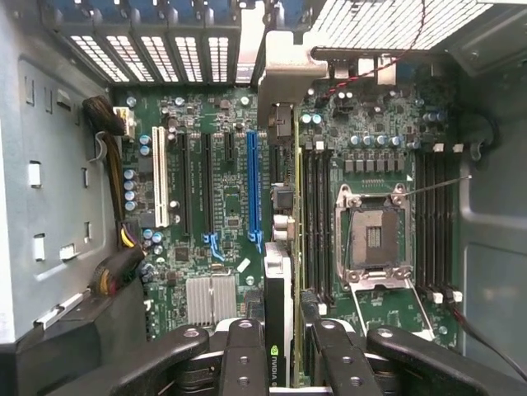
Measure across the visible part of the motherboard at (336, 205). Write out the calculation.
Real size ≈ 31.2 cm
Edge pixels: (125, 205), (454, 205)
Size in pixels = 454 - 125 = 329 px
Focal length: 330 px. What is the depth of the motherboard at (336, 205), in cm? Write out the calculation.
Depth = focal length × real size / size in pixels = 330 × 31.2 / 329 = 31.3 cm
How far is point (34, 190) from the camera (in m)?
0.166
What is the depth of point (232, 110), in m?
0.294
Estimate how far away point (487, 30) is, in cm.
22.6
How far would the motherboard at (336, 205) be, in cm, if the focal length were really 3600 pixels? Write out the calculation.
Depth = focal length × real size / size in pixels = 3600 × 31.2 / 329 = 341.4 cm
